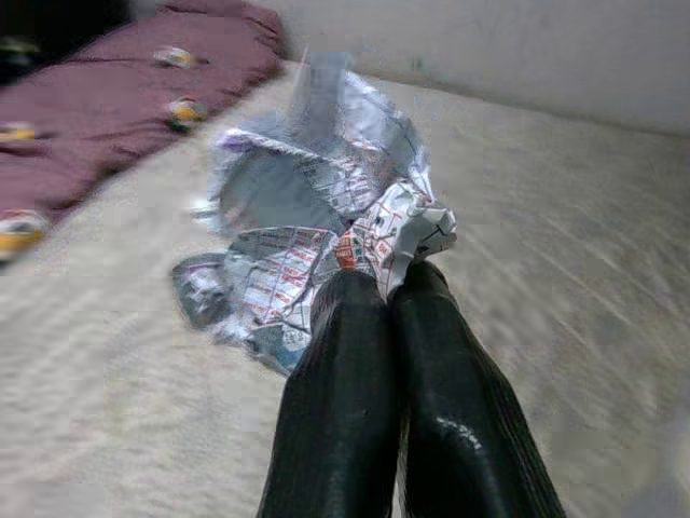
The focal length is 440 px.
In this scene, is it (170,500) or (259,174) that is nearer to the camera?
(259,174)

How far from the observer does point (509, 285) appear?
2.125 ft

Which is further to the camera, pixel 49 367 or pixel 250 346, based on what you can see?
pixel 49 367

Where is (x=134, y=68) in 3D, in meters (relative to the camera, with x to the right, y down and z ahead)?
(-0.508, -0.454, 1.071)

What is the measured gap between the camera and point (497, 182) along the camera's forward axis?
866mm

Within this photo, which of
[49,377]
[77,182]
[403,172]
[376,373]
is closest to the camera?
[376,373]

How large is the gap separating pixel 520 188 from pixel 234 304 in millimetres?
832

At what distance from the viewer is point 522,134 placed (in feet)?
3.407

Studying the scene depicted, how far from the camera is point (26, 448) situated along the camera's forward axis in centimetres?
42.7

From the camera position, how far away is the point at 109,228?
2.238ft

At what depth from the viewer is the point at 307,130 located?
4.64 inches

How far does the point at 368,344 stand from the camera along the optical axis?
0.066m

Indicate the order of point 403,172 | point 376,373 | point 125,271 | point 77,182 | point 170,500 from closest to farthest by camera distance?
point 376,373
point 403,172
point 170,500
point 125,271
point 77,182

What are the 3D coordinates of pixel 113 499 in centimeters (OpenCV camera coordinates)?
(-20.6, 21.8, 39.7)

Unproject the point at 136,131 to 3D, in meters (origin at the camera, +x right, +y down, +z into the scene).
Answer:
(-0.409, -0.246, 0.871)

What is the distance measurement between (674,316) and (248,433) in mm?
601

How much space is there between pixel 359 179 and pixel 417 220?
0.094 ft

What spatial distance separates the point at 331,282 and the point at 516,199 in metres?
0.814

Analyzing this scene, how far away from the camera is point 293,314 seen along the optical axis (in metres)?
0.124

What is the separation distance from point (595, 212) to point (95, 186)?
895 mm

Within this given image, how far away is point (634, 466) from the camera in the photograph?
1.495 ft

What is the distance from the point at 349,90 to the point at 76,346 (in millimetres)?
534

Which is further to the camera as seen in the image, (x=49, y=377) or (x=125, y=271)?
(x=125, y=271)
